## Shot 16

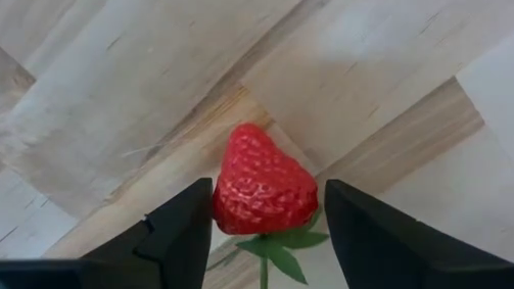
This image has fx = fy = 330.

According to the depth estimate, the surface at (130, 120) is 13.0 cm from the camera.
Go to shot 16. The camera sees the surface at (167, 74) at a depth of 12.4 cm.
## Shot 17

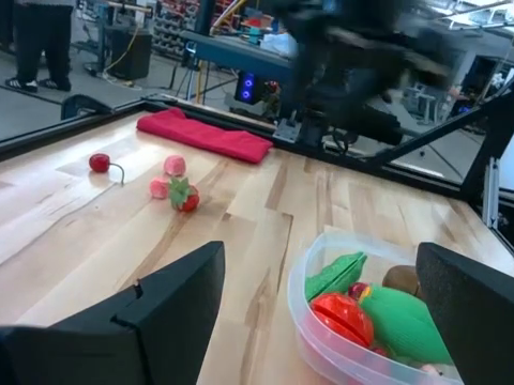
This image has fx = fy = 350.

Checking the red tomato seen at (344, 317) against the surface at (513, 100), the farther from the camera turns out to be the surface at (513, 100).
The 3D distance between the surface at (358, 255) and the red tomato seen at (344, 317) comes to 11.3 cm.
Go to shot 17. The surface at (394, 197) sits 70.3 cm from the camera.
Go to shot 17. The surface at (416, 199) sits 72.0 cm from the camera.
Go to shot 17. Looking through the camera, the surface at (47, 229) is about 36.2 cm away.
